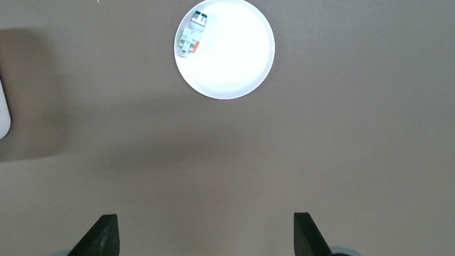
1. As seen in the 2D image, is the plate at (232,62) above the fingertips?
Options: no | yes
yes
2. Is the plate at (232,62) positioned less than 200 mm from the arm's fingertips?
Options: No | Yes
No
